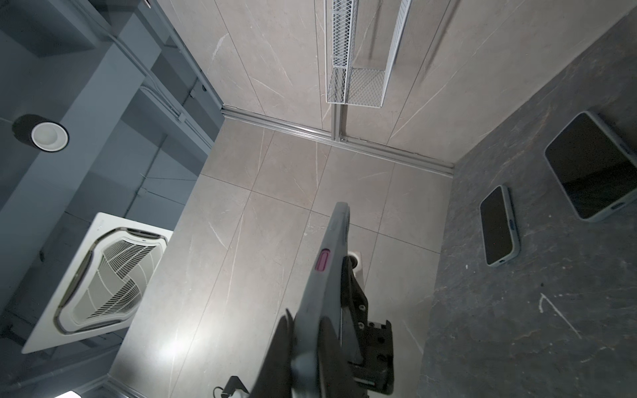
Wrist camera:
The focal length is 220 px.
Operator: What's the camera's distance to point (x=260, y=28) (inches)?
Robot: About 22.3 in.
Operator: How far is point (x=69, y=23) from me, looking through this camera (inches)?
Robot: About 61.1 in.
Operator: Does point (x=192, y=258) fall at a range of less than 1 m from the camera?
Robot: Yes.
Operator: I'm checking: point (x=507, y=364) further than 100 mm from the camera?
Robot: Yes.
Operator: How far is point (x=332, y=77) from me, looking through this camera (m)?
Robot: About 0.545 m.
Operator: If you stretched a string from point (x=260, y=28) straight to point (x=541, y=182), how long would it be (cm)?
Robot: About 66.4 cm.
